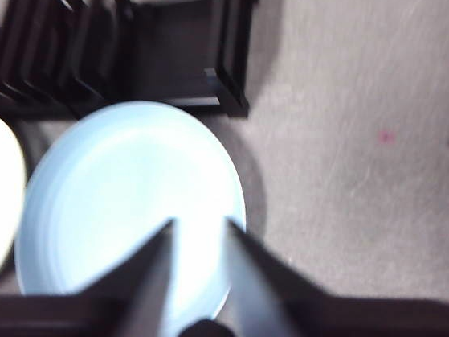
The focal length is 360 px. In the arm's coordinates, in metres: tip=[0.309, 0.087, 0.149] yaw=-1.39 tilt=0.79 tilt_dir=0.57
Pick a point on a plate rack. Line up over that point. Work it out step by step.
Plate rack: at (97, 52)
Spot straight below the gripper: (268, 255)
Offset right in the picture ≈ -0.121 m
Offset up in the picture ≈ 0.158 m
Picture right, in the arm's axes = (cos(yaw), sin(yaw)) = (cos(-1.39), sin(-1.39)) = (0.180, -0.984)
Picture up, in the arm's axes = (-sin(yaw), cos(yaw)) = (0.984, 0.180)
Move = offset right * picture right + offset up * picture up = -0.121 * (0.180, -0.984) + 0.158 * (0.984, 0.180) = (0.134, 0.148) m
Target = tip + move = (0.309, 0.087) + (0.134, 0.148) = (0.443, 0.235) m
Distance to move = sqrt(0.134^2 + 0.148^2) = 0.200 m
Lined up before the move (within 0.02 m)? 0.200 >= 0.02, so no
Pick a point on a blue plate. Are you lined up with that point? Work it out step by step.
Blue plate: at (131, 206)
Spot straight below the gripper: (268, 255)
Offset right in the picture ≈ -0.111 m
Offset up in the picture ≈ 0.041 m
Picture right, in the arm's axes = (cos(yaw), sin(yaw)) = (cos(-1.39), sin(-1.39)) = (0.180, -0.984)
Picture up, in the arm's axes = (-sin(yaw), cos(yaw)) = (0.984, 0.180)
Move = offset right * picture right + offset up * picture up = -0.111 * (0.180, -0.984) + 0.041 * (0.984, 0.180) = (0.020, 0.117) m
Target = tip + move = (0.309, 0.087) + (0.020, 0.117) = (0.329, 0.204) m
Distance to move = sqrt(0.020^2 + 0.117^2) = 0.119 m
Lined up (within 0.02 m)? 0.119 >= 0.02, so no
